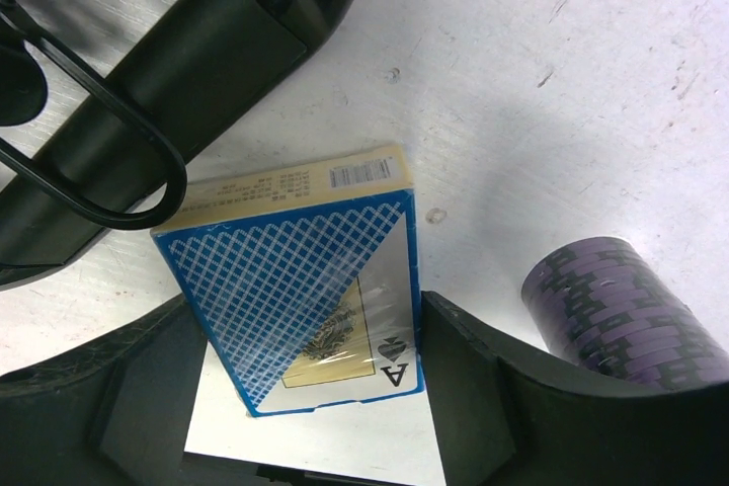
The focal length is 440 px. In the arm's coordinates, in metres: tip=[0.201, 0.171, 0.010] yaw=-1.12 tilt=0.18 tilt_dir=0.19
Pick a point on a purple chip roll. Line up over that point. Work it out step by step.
Purple chip roll: pixel (620, 328)
Spot straight below the gripper: (311, 296)
Gap right in the image ≈ 0.084 m
Gap up in the image ≈ 0.015 m (as if seen from straight overhead; perspective puts the point's pixel below the landing spot)
Image right, in the arm's axes = (cos(yaw), sin(yaw)) = (cos(-1.12), sin(-1.12)) = (0.436, -0.900)
Image up, in the arm's axes = (-sin(yaw), cos(yaw)) = (0.900, 0.436)
Move = gap right × image right + gap up × image up = 0.084 × (0.436, -0.900) + 0.015 × (0.900, 0.436) = (0.050, -0.069) m
Goal = tip + move = (0.201, 0.171) + (0.050, -0.069) = (0.251, 0.102) m
Length of the move = √(0.050² + (-0.069)²) = 0.085 m
Lined up to begin with (within 0.02 m)? 0.085 ≥ 0.02, so no
